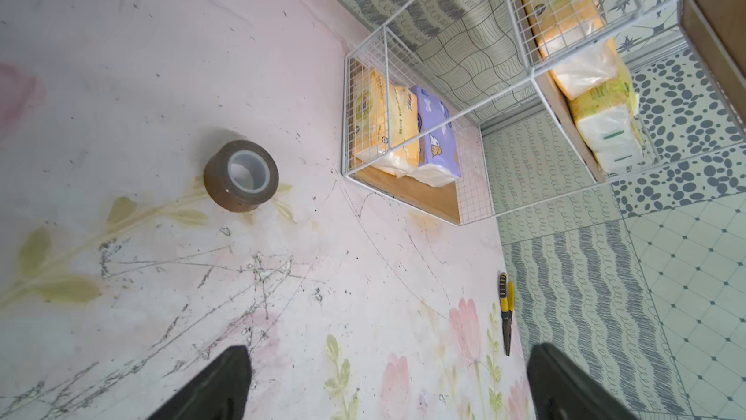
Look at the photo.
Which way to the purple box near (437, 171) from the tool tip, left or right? Right
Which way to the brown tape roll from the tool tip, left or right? Left
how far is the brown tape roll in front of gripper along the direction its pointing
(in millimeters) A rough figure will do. Around 183 millimetres
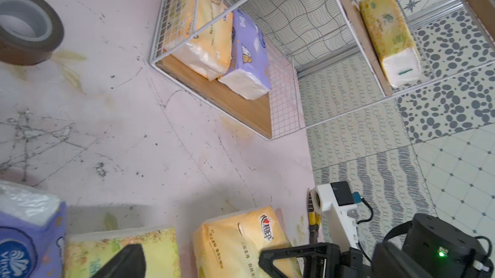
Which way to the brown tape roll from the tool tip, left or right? Left
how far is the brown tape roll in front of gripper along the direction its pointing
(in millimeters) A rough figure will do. Around 160 millimetres
